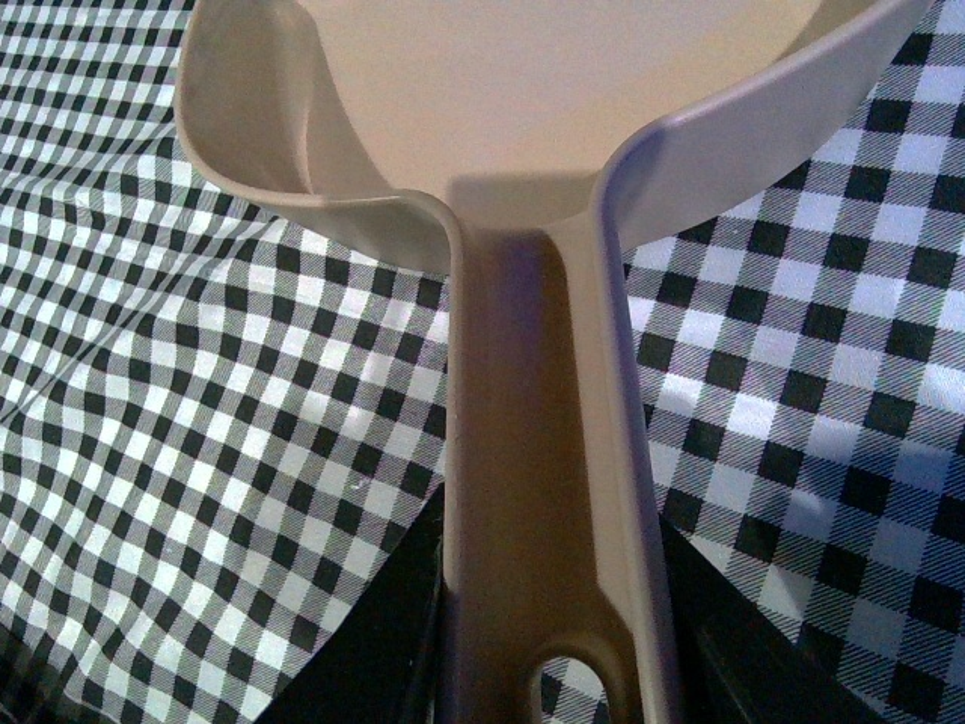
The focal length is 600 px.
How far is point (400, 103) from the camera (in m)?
0.206
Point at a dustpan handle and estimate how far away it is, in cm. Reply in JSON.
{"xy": [554, 557], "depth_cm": 8.9}
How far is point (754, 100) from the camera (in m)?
0.096
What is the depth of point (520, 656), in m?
0.083
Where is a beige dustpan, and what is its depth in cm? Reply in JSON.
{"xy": [493, 144], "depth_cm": 18.8}
